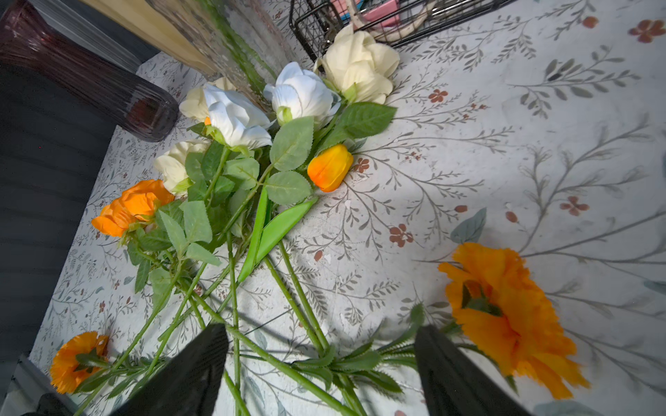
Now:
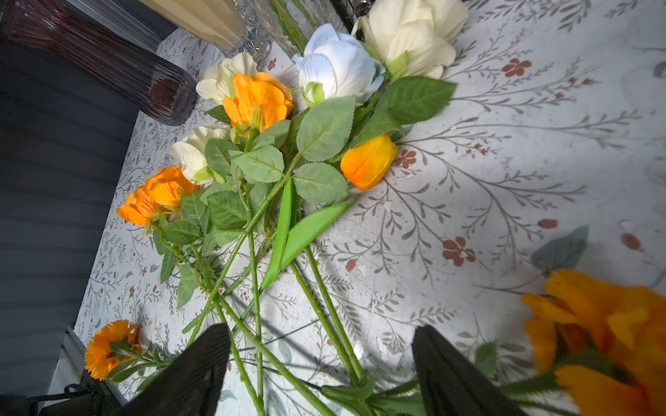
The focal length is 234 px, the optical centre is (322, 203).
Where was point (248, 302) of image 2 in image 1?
[226, 299]
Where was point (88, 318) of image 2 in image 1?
[48, 342]
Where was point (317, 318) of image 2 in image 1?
[290, 305]
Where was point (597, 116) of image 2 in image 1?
[489, 130]
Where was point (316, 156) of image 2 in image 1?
[285, 166]
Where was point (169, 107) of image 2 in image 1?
[150, 124]
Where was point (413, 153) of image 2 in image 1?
[367, 160]
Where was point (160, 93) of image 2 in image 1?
[141, 111]
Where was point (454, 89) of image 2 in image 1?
[395, 111]
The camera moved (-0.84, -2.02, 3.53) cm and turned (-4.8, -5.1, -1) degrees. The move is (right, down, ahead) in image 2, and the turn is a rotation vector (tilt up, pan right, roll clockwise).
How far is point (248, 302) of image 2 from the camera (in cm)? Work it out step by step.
Same point in image 1: (226, 299)
Lens distortion: small, but non-square pixels can throw off triangulation
Estimated depth ≈ 25.3 cm
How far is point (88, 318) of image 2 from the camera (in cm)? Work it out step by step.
Same point in image 1: (48, 342)
Lens distortion: small, but non-square pixels can throw off triangulation
Estimated depth ≈ 48.1 cm
